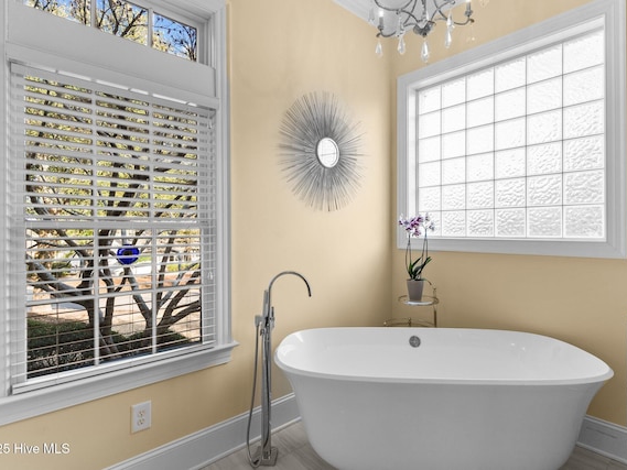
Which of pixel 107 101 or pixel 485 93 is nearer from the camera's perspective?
pixel 107 101

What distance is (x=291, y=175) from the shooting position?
233 cm

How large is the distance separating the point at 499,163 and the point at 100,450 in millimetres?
2674

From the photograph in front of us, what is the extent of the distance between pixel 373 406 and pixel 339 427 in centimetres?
19

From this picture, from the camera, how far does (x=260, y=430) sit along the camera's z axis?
7.06 feet

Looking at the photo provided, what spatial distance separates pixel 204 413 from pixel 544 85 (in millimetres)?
2687

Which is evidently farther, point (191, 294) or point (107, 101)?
point (191, 294)

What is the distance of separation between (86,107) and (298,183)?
116cm

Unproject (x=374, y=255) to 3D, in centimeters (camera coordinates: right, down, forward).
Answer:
(46, 16, 286)

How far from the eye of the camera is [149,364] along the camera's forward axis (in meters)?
1.76

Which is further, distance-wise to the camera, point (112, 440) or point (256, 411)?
point (256, 411)

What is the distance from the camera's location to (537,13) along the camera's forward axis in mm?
2171

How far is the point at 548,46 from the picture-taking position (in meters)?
2.22

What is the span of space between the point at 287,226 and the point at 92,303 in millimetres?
1090

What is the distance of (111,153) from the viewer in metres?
1.69

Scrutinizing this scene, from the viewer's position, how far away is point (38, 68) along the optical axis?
1.48 meters

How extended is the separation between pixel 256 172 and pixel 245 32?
0.76 m

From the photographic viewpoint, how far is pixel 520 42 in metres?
2.24

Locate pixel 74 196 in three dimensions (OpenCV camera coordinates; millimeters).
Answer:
(-962, -155, 1549)

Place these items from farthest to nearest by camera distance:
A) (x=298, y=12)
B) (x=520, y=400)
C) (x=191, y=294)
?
(x=298, y=12)
(x=191, y=294)
(x=520, y=400)

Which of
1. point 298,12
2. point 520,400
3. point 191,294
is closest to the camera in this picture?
point 520,400

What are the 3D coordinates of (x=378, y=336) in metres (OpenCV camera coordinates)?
(0.41, 0.63, 2.35)

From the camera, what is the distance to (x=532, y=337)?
2.12 m
